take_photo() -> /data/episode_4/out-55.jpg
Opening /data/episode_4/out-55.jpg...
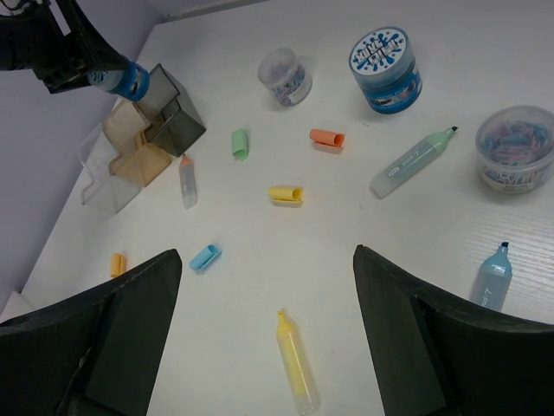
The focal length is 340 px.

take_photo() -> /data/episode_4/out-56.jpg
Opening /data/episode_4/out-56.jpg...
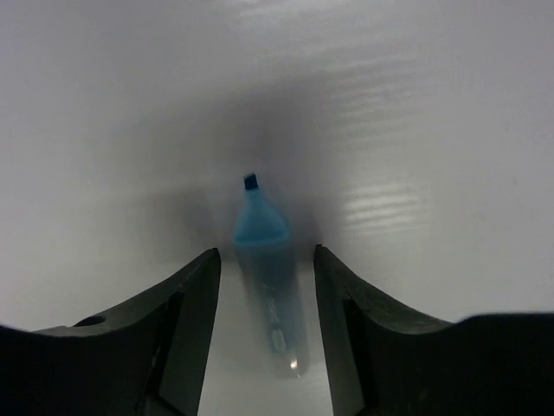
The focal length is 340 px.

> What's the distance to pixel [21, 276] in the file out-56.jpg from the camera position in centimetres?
From where the picture was taken, pixel [21, 276] in the file out-56.jpg is about 15.9cm away.
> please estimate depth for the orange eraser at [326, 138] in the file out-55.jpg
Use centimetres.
The camera's distance to the orange eraser at [326, 138] in the file out-55.jpg comes out to 41.5cm.
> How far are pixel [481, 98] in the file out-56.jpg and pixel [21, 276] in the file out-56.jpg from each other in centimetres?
The actual distance between pixel [481, 98] in the file out-56.jpg and pixel [21, 276] in the file out-56.jpg is close to 21.2cm.
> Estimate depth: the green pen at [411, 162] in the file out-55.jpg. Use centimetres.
Relative to the camera, the green pen at [411, 162] in the file out-55.jpg sits at a depth of 35.5cm.
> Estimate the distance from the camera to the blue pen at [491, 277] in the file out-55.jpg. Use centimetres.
Measured from the camera, the blue pen at [491, 277] in the file out-55.jpg is 28.0cm away.
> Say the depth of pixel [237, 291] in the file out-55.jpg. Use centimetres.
From the look of it, pixel [237, 291] in the file out-55.jpg is 42.8cm from the camera.
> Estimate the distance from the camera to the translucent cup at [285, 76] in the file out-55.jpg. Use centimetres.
The photo places the translucent cup at [285, 76] in the file out-55.jpg at a depth of 44.4cm.
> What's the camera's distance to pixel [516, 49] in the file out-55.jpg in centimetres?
Pixel [516, 49] in the file out-55.jpg appears at a camera distance of 34.8cm.
